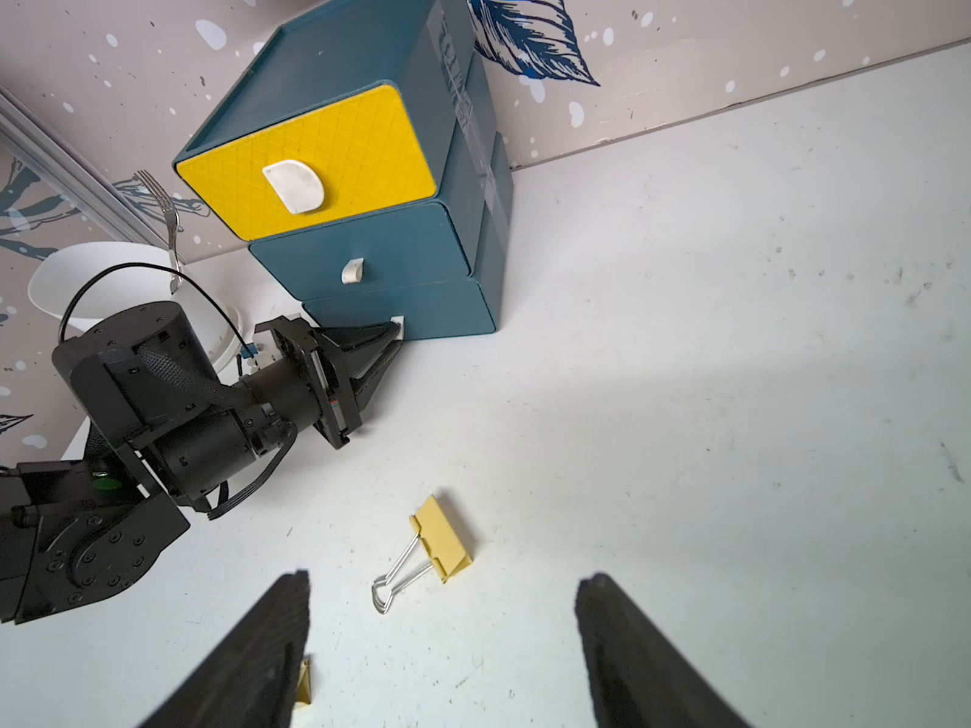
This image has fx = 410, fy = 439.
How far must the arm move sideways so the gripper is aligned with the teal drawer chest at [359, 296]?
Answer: 7.7 cm left, more or less.
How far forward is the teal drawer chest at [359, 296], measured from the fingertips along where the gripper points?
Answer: It's 30.0 cm.
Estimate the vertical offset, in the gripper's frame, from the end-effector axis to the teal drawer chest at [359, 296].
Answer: It's 3.2 cm down.
